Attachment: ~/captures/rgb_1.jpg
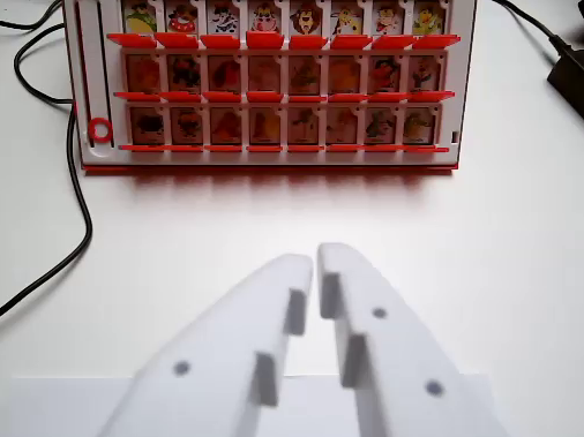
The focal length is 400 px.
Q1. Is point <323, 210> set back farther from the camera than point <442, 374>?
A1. yes

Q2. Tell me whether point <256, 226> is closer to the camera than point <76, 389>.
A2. no

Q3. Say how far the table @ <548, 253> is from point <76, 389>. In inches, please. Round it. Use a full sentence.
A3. The segment joining the table @ <548, 253> and point <76, 389> has a length of 13 inches.

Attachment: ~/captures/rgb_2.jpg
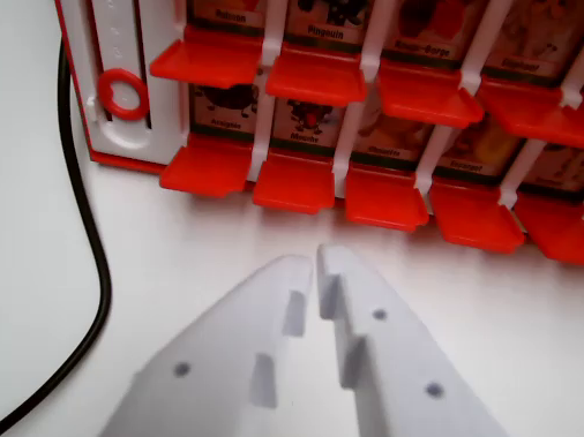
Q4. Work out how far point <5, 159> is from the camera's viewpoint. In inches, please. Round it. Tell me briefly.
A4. The camera is separated from point <5, 159> by 7 inches.

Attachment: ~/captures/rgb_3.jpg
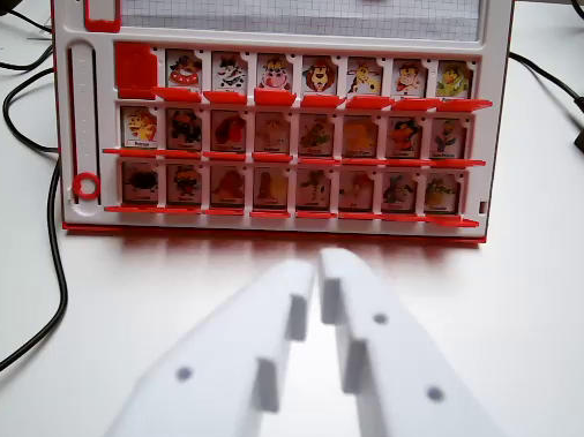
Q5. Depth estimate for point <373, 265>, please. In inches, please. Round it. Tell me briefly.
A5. The camera's distance to point <373, 265> comes out to 11 inches.

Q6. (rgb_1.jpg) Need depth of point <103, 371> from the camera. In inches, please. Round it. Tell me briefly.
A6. Point <103, 371> is at a depth of 9 inches.

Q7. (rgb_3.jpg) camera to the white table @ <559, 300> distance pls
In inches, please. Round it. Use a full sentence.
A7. Looking through the camera, the white table @ <559, 300> is about 11 inches away.

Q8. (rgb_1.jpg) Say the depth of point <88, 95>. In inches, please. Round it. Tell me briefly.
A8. The camera is separated from point <88, 95> by 12 inches.

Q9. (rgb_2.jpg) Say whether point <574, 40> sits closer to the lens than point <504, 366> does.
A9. yes

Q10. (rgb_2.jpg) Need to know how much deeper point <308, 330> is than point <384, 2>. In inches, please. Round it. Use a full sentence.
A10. Compared with point <384, 2>, point <308, 330> is farther from the lens by 2 inches.

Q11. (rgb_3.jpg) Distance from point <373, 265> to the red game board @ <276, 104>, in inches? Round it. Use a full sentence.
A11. The distance from the red game board @ <276, 104> to point <373, 265> is 5 inches.

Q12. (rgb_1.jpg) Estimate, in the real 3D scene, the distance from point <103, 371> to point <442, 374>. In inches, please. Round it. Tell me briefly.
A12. The Euclidean distance from point <103, 371> to point <442, 374> measures 9 inches.

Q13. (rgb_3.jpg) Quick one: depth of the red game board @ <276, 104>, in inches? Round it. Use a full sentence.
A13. The red game board @ <276, 104> lies at roughly 11 inches from the camera.

